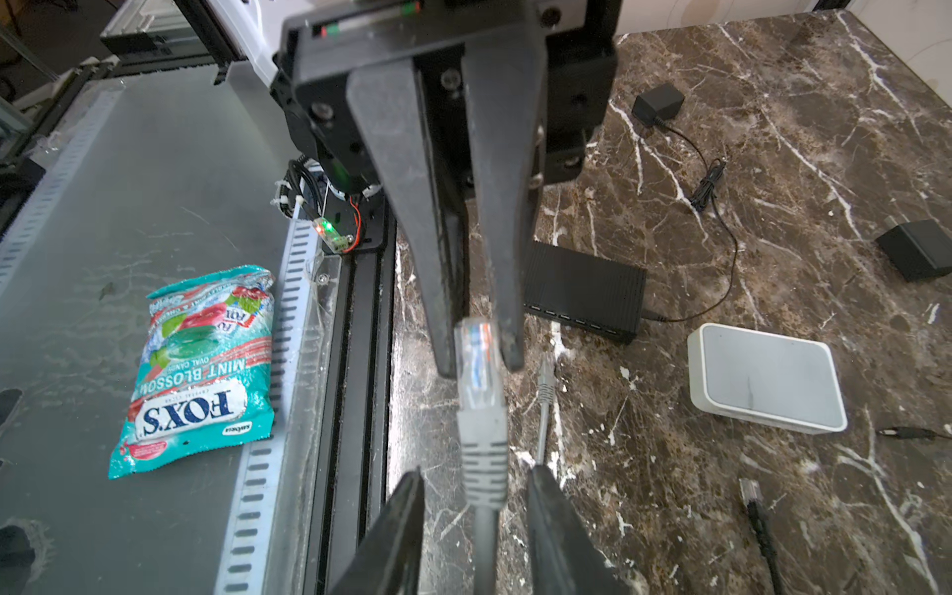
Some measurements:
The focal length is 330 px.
the white box near <761, 377>–the candy bag near <200, 407> distance	47.3 cm
the white box measured width	7.4 cm
